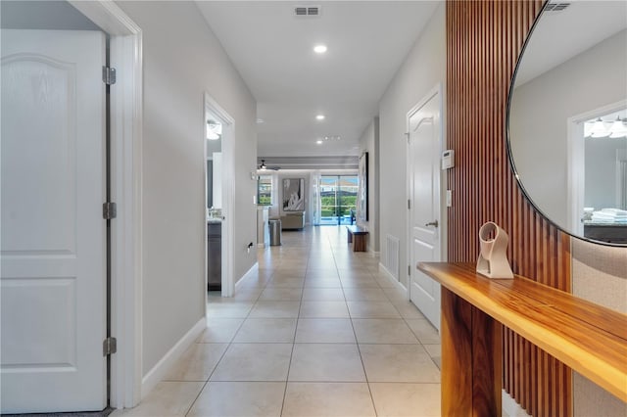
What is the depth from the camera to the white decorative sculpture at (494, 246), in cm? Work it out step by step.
Opposite edges: (494, 222), (494, 278)
Actual size across the line of sight: about 26.9 cm
Size in the image = 278 - 222 = 56 px
Focal length: about 310 px
Distance = focal length * actual size / size in the image = 310 * 26.9 / 56 = 148.9 cm
